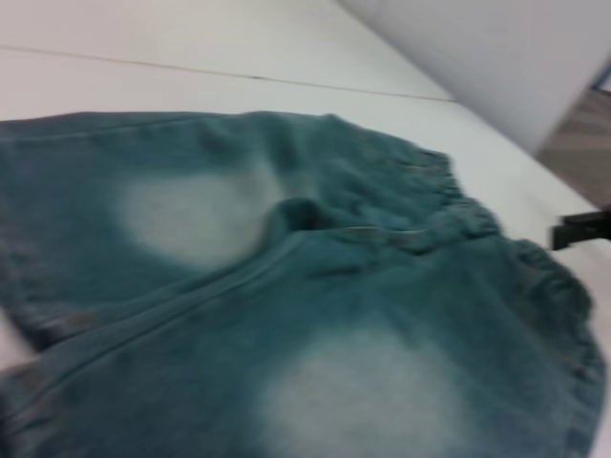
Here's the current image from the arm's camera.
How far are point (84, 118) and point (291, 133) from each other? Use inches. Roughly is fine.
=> About 7 in
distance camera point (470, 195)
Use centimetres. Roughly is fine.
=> About 65 cm
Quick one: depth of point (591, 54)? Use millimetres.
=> About 884 mm
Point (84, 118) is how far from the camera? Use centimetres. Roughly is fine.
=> About 39 cm
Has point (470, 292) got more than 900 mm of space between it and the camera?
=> No
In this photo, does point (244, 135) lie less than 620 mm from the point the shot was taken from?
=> Yes
